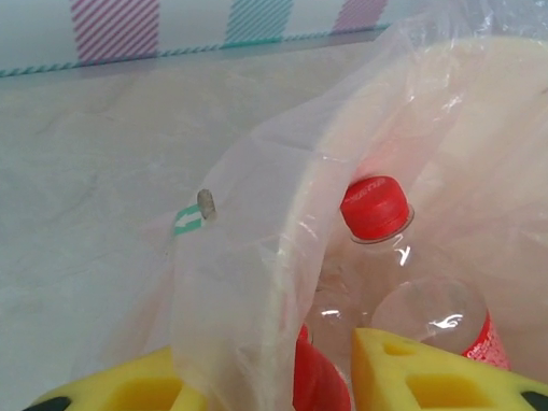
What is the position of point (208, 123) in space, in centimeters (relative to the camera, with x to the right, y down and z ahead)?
(-7.1, -9.0, 46.2)

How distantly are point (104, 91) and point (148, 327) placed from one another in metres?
0.248

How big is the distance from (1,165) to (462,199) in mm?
377

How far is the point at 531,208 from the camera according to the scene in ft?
0.710

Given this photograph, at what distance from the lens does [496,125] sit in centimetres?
18.0

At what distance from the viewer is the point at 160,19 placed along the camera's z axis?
0.465 m

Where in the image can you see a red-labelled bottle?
(323,390)

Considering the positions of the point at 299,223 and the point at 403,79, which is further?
the point at 403,79

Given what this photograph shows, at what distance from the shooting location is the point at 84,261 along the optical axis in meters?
0.361

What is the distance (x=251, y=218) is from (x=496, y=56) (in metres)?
0.119

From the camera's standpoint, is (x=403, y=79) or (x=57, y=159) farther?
(x=57, y=159)

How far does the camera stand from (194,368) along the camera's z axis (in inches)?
2.81

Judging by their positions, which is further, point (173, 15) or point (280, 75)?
point (280, 75)

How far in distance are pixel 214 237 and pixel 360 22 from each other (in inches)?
24.72

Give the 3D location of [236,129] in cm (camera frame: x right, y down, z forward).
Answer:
(-4.1, -8.4, 46.9)

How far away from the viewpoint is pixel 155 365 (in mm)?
74

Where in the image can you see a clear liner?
(242,255)

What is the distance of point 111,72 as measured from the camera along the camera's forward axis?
0.463m

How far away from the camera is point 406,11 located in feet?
2.159
